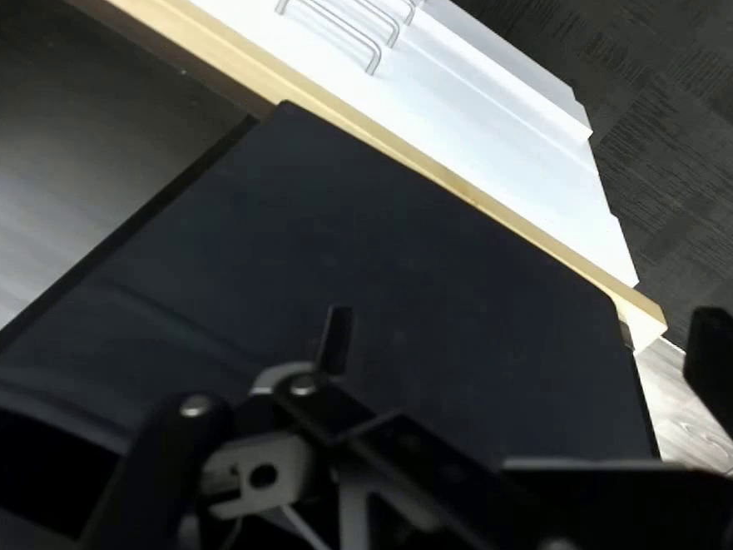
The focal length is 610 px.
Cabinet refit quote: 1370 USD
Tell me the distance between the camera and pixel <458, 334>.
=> Approximately 0.346 m.
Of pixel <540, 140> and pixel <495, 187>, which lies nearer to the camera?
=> Pretty sure it's pixel <495, 187>.
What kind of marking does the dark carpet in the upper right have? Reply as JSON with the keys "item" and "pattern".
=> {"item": "carpet", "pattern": "fine streaky lines"}
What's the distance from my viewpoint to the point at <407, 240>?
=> About 0.396 m.
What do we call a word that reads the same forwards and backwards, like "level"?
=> A word that reads the same in both directions is called a palindrome.
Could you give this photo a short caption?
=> Robot gripper over a dark surface
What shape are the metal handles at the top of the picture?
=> They are slim bars bent at the ends into a squared-off U shape.
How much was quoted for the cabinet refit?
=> The cabinet refit was quoted at 1370 USD.
